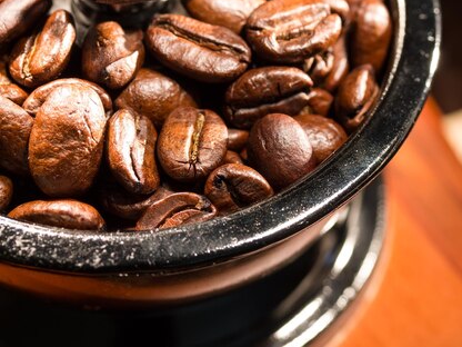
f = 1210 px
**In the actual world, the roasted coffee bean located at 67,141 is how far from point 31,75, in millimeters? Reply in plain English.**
distance from the roasted coffee bean located at 67,141 to point 31,75 is roughly 10 mm

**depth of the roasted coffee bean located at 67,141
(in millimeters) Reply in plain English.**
From the viewpoint of this photo, the roasted coffee bean located at 67,141 is 125 mm away.

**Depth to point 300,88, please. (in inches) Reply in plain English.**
Along the camera's viewing axis, point 300,88 is 5.3 in out.

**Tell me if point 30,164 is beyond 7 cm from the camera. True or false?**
true

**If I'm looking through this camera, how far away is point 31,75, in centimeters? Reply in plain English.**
Looking through the camera, point 31,75 is about 13.0 cm away.

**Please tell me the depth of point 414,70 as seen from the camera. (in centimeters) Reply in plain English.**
The range from the camera to point 414,70 is 13.9 cm.

